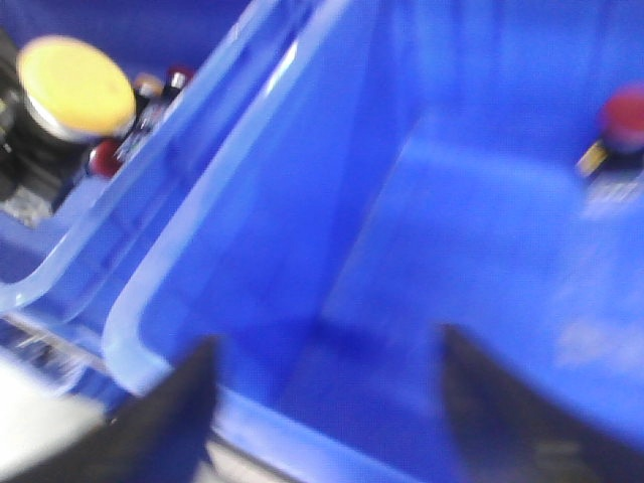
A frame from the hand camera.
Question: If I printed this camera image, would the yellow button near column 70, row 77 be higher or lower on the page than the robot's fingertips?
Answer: Higher.

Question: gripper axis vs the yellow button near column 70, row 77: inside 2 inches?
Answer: Nope.

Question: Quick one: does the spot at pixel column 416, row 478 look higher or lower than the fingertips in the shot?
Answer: Lower.

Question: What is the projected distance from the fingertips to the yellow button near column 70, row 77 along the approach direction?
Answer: 3.0 inches.

